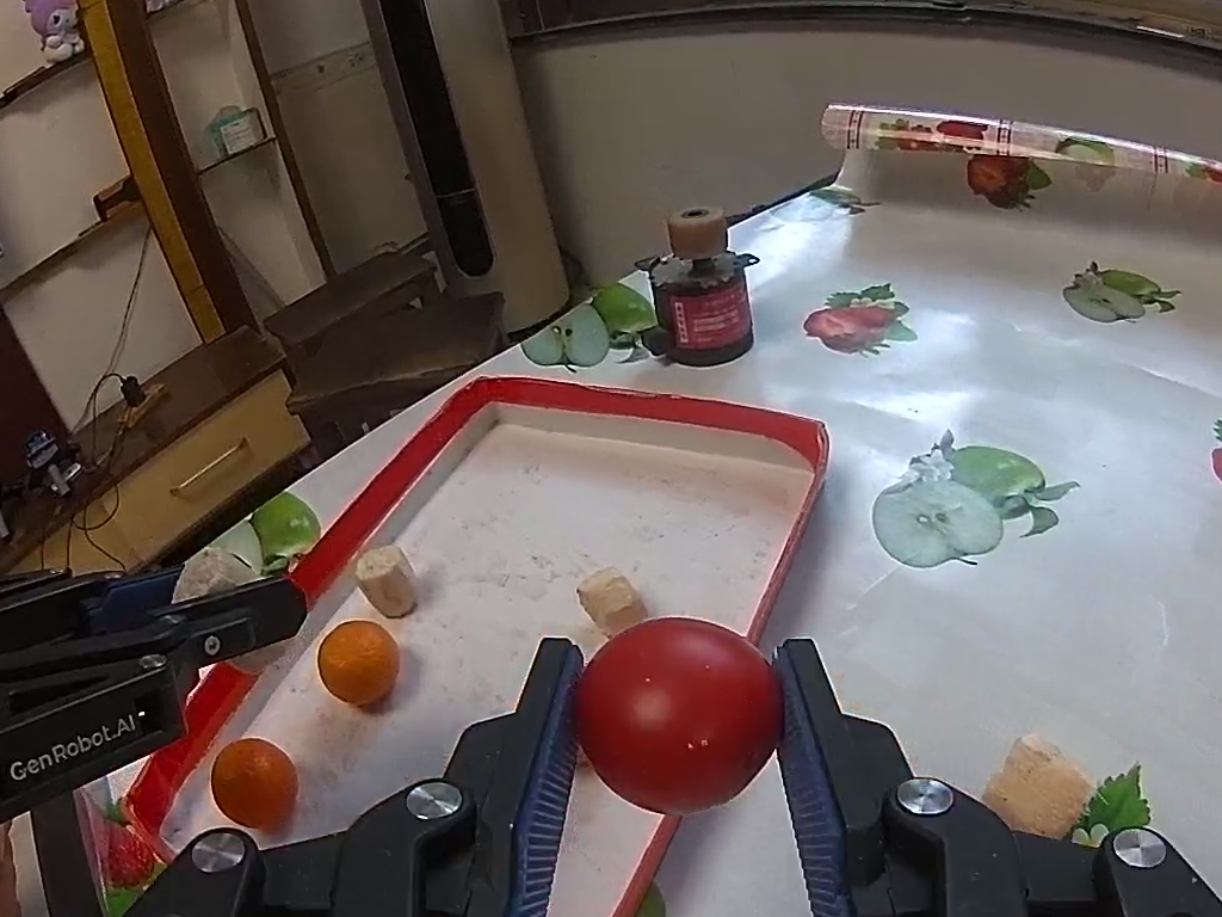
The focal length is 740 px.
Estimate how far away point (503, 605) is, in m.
0.312
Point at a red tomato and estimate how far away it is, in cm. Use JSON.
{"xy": [676, 707], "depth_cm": 10.0}
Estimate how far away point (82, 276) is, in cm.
145.8
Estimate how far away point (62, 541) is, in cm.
126.1
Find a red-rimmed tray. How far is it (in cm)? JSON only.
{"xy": [530, 481], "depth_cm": 37.4}
